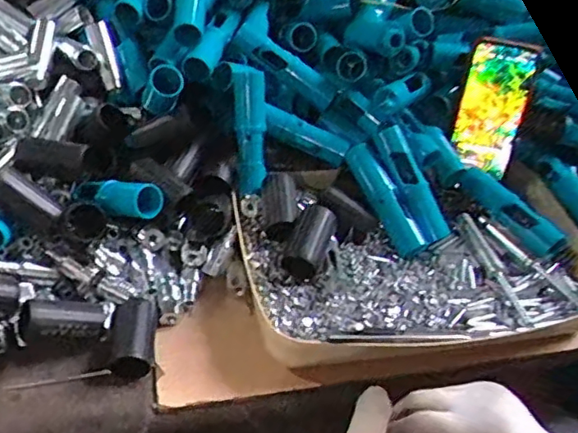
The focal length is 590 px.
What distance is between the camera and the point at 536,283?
1.821 ft

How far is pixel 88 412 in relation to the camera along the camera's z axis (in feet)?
1.531

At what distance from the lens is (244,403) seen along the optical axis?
1.599 ft

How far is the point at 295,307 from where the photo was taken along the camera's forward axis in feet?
1.616

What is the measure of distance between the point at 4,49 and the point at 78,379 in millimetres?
338

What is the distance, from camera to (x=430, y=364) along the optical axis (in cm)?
51.0

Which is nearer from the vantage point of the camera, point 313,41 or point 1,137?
point 1,137

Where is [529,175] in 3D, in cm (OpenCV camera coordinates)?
(26.4, -4.5, 64.7)

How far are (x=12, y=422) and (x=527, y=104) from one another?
1.873ft

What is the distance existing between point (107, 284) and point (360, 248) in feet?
0.779

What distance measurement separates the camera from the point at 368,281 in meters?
0.524

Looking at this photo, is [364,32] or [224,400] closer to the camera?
[224,400]

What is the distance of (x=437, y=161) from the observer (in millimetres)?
597

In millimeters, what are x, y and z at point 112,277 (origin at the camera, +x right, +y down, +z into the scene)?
(-159, 55, 533)

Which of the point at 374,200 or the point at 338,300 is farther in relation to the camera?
the point at 374,200

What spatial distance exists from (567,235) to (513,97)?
0.158 metres

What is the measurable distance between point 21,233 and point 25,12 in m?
0.237

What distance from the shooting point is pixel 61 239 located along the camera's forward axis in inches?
21.04

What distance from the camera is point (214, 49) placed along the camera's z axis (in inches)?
23.70

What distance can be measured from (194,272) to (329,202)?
15.0 centimetres

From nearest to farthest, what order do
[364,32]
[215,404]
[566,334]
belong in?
[215,404] → [566,334] → [364,32]

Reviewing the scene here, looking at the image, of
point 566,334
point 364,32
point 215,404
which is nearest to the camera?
point 215,404

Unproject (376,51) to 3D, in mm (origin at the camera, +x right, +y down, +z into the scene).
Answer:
(89, -168, 601)
